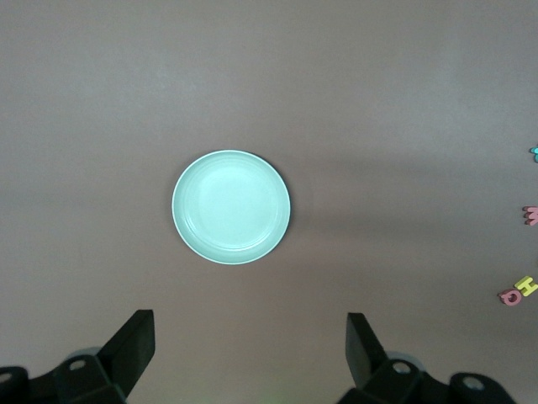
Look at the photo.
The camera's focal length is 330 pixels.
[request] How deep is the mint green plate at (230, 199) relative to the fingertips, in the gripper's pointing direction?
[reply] 16.0 inches in the pointing direction.
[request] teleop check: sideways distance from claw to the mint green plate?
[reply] Roughly 2.4 inches to the left for the mint green plate.
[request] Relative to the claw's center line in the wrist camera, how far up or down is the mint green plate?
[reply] Move 1.4 inches up.
